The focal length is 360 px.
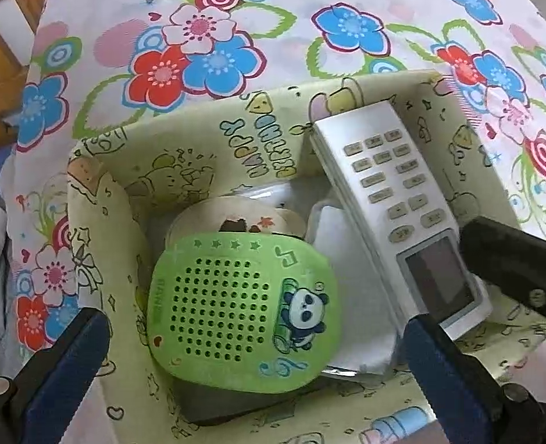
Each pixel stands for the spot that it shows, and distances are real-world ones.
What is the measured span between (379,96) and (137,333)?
0.549ft

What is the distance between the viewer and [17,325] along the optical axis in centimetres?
19.9

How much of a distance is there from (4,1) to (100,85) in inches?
13.95

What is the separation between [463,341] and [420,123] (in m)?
0.125

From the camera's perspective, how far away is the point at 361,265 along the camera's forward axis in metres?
0.166

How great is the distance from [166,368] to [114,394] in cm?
4.5

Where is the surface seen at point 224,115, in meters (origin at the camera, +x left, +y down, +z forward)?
(0.021, -0.047, 0.153)

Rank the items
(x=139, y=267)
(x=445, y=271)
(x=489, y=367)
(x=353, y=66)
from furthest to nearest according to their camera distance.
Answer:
(x=353, y=66) > (x=139, y=267) > (x=445, y=271) > (x=489, y=367)

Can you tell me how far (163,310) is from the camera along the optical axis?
0.531 ft

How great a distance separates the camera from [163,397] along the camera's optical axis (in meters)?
0.151

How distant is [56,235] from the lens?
0.223 meters

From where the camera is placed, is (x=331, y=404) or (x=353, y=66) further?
(x=353, y=66)

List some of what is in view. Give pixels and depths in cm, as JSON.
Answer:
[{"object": "green panda speaker", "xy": [245, 316], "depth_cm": 15.4}, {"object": "white remote control", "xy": [402, 205], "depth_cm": 15.4}, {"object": "pale green fabric storage box", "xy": [111, 246], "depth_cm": 15.1}]

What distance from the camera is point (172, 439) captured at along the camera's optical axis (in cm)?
13.7

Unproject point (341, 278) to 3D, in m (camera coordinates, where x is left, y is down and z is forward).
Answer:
(-0.032, 0.026, 0.163)

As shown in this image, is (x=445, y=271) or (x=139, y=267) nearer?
(x=445, y=271)

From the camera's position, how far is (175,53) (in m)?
0.282

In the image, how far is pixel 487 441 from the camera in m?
0.054
